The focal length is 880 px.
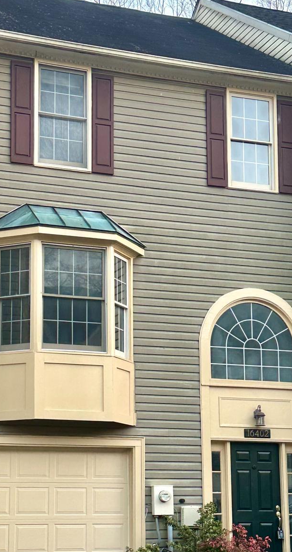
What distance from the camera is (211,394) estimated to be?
14115 mm

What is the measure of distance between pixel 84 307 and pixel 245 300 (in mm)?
2940

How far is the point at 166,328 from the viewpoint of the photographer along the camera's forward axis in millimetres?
14087

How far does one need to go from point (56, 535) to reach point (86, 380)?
233 centimetres

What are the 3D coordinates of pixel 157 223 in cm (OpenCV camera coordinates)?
(19, -85, 1446)

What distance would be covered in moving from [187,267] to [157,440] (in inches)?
112

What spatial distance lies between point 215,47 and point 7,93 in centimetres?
473

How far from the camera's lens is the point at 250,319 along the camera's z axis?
14.7 m

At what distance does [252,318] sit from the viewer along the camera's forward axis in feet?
48.3

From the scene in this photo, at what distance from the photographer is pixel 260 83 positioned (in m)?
15.4

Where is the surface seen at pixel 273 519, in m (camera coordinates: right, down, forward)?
(2.04, 3.89, 14.05)

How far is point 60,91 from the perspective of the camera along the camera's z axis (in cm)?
1447

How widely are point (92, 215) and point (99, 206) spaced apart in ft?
1.16

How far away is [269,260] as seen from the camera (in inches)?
590

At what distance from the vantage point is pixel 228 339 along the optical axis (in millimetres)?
14506

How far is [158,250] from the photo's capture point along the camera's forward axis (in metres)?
14.3

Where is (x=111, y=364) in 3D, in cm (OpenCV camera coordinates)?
(-51, 132, 1313)

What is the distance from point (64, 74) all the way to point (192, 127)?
2.30 metres
